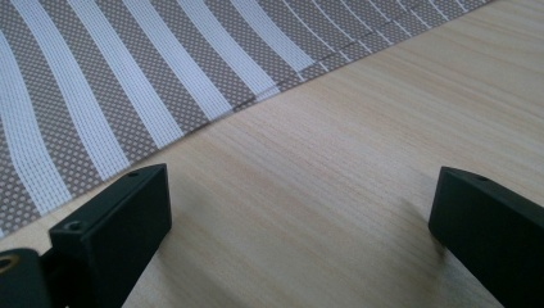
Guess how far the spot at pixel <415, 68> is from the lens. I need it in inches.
5.2 in
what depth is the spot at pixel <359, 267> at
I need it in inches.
3.7 in
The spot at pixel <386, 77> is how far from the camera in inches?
5.1 in
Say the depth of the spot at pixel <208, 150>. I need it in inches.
4.4 in
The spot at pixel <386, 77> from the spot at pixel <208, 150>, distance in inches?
3.5 in
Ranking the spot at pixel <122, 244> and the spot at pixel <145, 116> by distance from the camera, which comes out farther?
the spot at pixel <145, 116>
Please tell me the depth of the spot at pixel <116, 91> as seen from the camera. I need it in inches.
5.0 in
